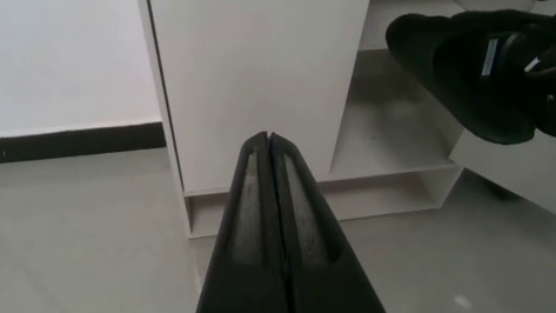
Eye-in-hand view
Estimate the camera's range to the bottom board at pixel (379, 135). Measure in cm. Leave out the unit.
72.2
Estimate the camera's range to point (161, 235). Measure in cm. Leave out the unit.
69.6
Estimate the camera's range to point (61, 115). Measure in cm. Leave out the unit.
72.5
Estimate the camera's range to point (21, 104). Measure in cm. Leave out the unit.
68.9
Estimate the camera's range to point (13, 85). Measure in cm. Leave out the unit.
66.2
